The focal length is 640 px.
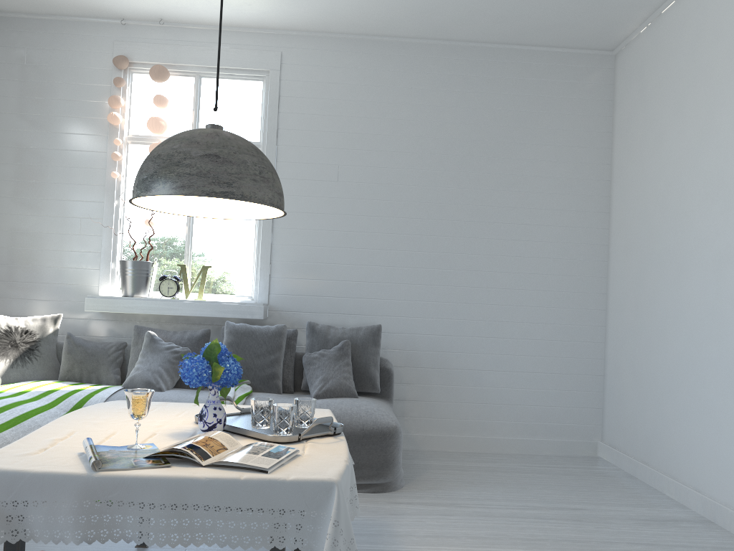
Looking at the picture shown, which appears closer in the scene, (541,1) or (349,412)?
(349,412)

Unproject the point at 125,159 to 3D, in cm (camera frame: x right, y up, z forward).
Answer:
(-216, 114, 568)

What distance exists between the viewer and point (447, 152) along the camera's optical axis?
5.75m

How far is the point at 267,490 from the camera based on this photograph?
1.85m

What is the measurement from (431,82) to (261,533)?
15.7 ft

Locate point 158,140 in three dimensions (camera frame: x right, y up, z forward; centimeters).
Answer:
(-187, 131, 569)

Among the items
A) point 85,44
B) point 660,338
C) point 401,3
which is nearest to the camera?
point 660,338

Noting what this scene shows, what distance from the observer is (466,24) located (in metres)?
5.41

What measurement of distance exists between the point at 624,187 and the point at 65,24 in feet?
16.8

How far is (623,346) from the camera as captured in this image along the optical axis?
17.7 feet

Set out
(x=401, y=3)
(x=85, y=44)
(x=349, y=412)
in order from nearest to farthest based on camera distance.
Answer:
1. (x=349, y=412)
2. (x=401, y=3)
3. (x=85, y=44)

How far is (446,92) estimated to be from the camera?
577cm

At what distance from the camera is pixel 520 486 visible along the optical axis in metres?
4.58

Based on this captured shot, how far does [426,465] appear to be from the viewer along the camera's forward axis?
5041 mm

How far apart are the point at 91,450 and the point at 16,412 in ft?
7.23

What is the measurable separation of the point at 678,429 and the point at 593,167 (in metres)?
2.49

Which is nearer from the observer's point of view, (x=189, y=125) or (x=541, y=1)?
(x=541, y=1)

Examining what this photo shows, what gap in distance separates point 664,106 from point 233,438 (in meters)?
4.27

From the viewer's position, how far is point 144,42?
5.67 metres

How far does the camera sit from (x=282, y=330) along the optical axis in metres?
5.11

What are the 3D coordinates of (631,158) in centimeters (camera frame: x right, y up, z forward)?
(225, 109, 539)

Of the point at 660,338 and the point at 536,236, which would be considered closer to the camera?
the point at 660,338

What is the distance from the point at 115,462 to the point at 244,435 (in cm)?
60
